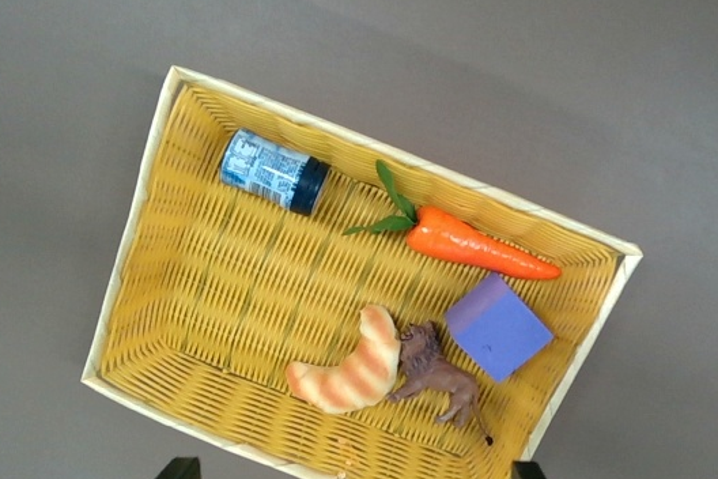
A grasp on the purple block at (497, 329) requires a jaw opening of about 7.7 centimetres.
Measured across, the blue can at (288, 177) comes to 4.2 centimetres.
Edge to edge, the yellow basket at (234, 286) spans 38.1 centimetres.
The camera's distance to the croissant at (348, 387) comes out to 47.2 centimetres.
